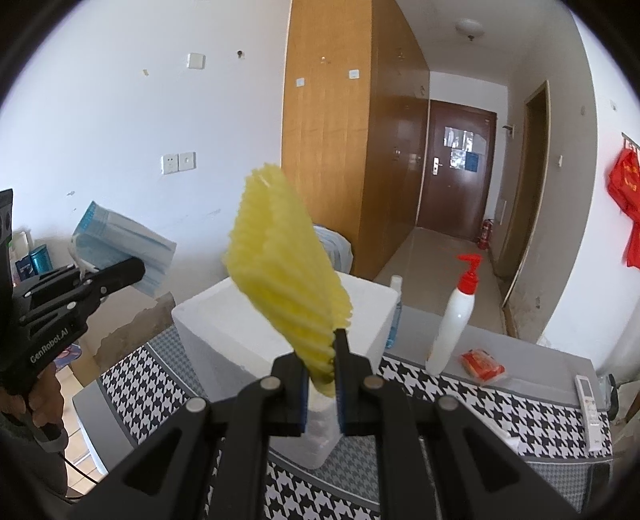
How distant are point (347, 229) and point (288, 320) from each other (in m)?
1.447

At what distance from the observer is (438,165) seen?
304.8 cm

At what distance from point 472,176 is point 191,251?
3558mm

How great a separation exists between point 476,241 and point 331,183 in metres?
2.907

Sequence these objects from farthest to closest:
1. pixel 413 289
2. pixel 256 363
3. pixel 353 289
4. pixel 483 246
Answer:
pixel 483 246 → pixel 413 289 → pixel 353 289 → pixel 256 363

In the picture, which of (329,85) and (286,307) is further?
(329,85)

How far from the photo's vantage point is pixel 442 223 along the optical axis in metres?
3.363

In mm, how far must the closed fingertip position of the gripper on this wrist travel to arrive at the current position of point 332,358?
40

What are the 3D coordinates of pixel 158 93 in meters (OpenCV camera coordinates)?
(-0.687, -0.762, 0.654)

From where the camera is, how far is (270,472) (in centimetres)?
20.8

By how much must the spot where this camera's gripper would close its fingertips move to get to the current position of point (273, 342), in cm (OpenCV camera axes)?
(-6.1, 5.4, 17.6)

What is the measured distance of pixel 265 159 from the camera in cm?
137.7

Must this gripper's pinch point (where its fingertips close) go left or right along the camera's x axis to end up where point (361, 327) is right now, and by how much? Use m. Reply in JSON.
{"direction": "right", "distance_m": 0.035}

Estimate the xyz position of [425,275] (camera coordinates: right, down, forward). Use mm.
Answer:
(1009, 29, 2220)

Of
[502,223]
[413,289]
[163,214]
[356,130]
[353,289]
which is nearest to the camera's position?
[353,289]

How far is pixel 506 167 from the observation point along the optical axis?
233.8 cm

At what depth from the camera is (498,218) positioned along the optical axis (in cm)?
254.3

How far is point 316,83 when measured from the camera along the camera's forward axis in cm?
114.5

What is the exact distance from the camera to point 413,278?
2.159 m

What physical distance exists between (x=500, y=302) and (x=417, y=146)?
6.406ft

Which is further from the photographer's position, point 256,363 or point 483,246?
point 483,246

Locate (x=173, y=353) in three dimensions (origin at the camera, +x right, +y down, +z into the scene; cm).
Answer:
(-25.7, 14.2, 35.5)

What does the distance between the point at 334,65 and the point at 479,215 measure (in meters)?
3.024

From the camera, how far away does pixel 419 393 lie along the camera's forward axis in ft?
1.030

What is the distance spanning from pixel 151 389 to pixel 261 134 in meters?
1.415

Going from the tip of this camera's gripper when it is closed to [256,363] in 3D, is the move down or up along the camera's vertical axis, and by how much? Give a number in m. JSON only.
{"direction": "down", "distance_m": 0.030}
